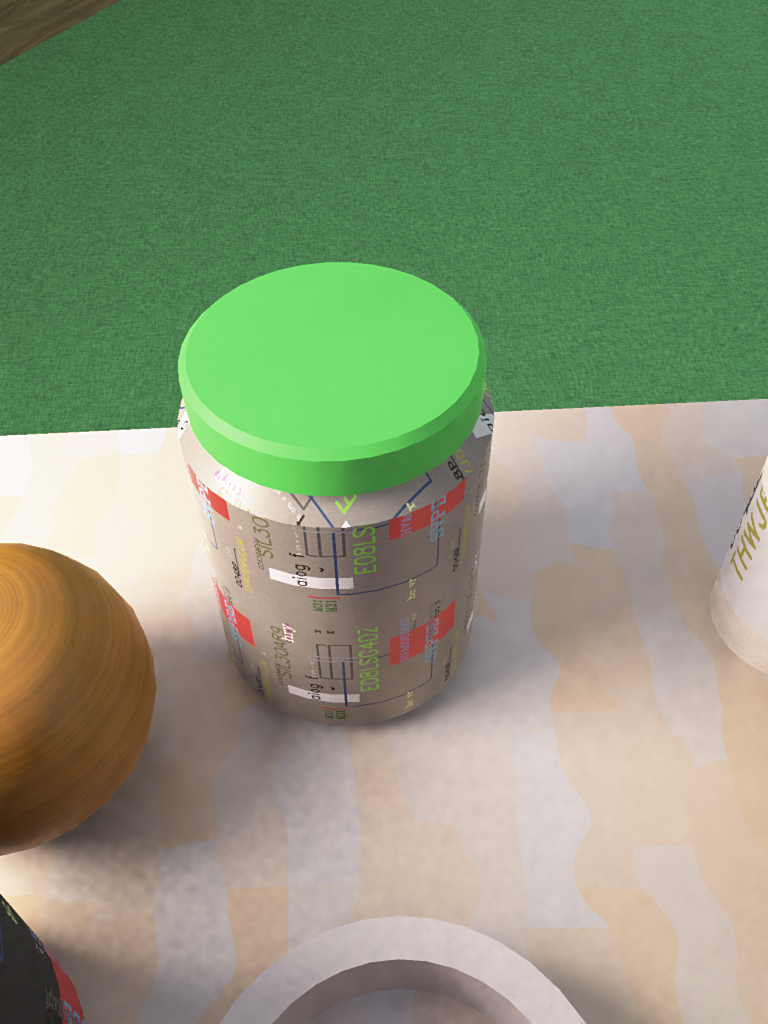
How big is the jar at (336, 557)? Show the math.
Actual size ≈ 13.2 cm
Edges: (336, 263), (336, 725)
Apparent size = 725 - 263 = 462 px
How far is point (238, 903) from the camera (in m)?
0.25
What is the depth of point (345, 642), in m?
0.25
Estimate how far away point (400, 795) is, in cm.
27.2
